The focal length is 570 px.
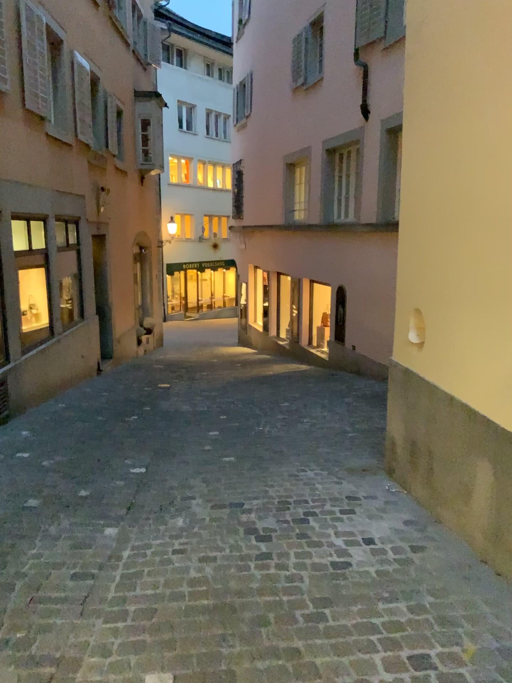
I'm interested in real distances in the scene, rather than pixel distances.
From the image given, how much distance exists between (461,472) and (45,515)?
2498 mm

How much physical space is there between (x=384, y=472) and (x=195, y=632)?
2.29 metres

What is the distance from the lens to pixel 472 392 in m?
2.97

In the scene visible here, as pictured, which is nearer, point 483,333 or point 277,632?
point 277,632

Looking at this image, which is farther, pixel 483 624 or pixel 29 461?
pixel 29 461

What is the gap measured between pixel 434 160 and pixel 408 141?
354mm

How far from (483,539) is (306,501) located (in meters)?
1.18

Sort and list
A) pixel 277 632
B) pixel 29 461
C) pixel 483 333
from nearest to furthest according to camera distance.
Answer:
pixel 277 632 < pixel 483 333 < pixel 29 461

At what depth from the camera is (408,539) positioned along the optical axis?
3.11 m

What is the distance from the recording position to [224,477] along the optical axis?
14.0 ft

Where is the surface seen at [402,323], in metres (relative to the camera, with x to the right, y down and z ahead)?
(1.01, -0.08, 3.87)

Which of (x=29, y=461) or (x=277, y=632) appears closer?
(x=277, y=632)

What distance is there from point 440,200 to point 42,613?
2945 mm

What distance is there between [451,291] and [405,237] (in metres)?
0.64

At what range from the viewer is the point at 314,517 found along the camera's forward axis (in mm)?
3432

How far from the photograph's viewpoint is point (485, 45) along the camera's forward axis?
2.72m

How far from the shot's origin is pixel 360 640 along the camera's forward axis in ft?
7.28

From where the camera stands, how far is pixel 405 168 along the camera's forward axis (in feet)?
12.0

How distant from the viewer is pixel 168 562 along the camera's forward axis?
2.91 metres

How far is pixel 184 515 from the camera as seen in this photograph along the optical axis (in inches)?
139

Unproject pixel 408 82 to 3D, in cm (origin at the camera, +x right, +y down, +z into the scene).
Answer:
(96, -158, 357)

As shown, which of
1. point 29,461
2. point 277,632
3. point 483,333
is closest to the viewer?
point 277,632

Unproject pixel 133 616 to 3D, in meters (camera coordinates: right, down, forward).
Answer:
(-0.52, 1.21, 2.44)
